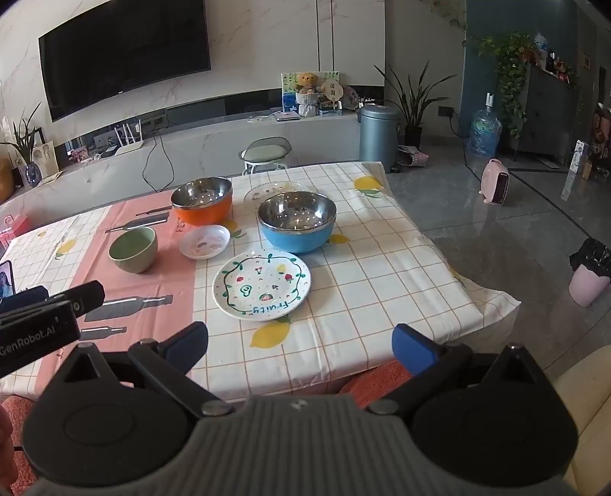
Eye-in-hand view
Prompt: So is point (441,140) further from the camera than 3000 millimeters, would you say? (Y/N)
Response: N

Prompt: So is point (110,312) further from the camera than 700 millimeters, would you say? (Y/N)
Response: N

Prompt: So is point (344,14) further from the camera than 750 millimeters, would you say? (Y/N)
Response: Y

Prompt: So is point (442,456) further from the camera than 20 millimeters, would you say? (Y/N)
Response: Y

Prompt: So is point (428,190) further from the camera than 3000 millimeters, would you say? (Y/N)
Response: N

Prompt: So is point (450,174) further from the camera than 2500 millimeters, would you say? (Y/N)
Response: N

